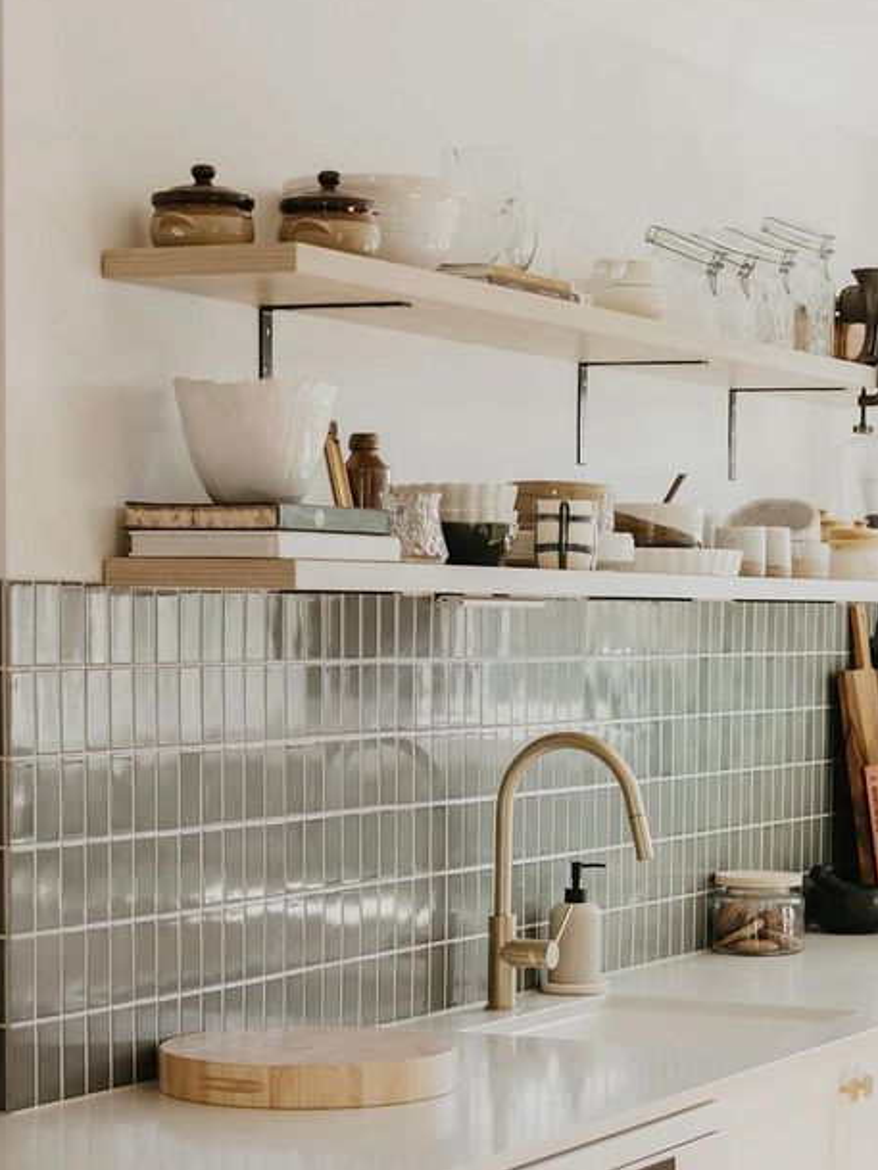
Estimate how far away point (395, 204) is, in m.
3.074
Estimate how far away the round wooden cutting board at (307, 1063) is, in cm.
290.4
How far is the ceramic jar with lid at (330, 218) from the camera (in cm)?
296.9
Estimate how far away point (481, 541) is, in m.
3.250
